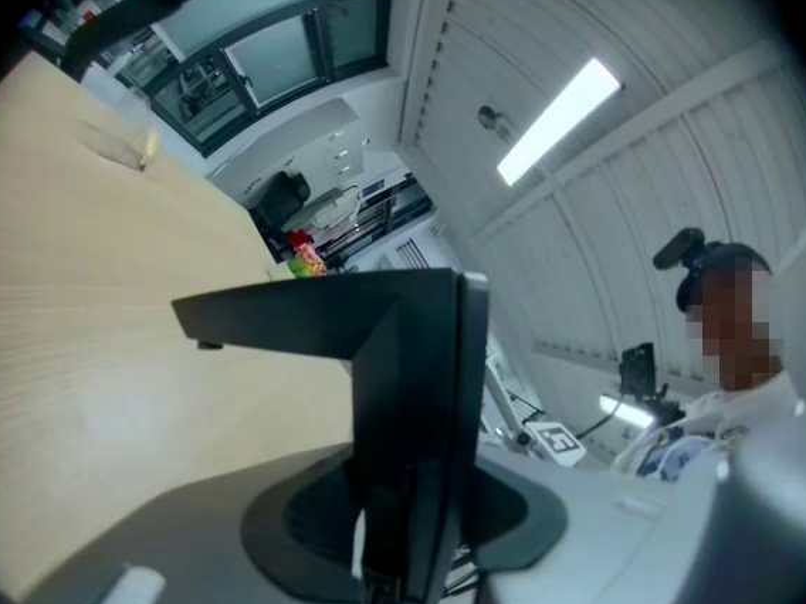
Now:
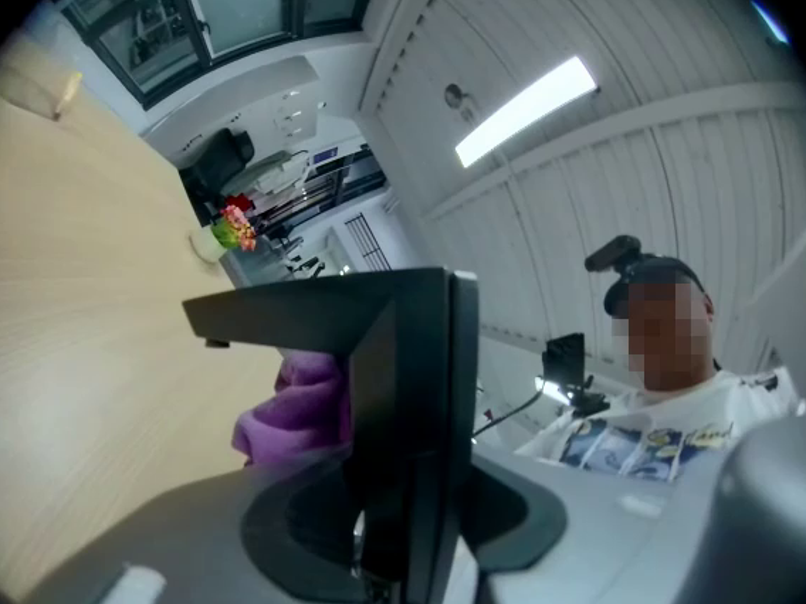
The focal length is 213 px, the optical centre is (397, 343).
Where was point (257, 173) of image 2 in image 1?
[314, 210]
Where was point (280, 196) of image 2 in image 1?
[335, 229]
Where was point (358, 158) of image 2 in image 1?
[403, 187]
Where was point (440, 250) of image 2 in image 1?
[493, 268]
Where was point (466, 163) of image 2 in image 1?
[510, 181]
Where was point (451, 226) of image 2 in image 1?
[502, 244]
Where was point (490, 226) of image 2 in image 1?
[541, 240]
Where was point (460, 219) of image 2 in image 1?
[510, 236]
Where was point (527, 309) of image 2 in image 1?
[587, 323]
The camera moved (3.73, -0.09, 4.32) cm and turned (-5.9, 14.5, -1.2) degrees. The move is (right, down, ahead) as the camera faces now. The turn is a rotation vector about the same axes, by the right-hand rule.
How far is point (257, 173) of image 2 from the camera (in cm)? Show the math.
Match in image 1: (314, 210)
Lens distortion: too large to triangulate
Depth by eye ≈ 191.7 cm
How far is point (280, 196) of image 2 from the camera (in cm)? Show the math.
Match in image 1: (335, 229)
Lens distortion: too large to triangulate
Depth by eye ≈ 266.2 cm
